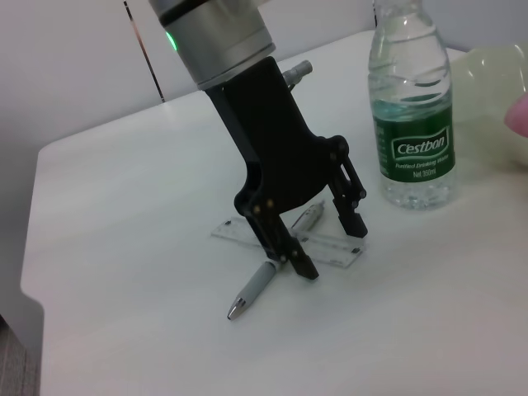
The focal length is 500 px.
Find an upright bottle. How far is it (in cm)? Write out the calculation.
Location: (412, 107)
Edges: (370, 106), (451, 102)
Span in pixels = √((451 − 370)² + (106 − 102)²) = 81 px
Real span ≈ 5.7 cm
Distance = focal length × real span / span in pixels = 500 × 5.7 / 81 = 35.2 cm
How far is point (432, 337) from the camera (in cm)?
29.7
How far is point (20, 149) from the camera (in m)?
0.783
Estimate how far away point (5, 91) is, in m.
0.739
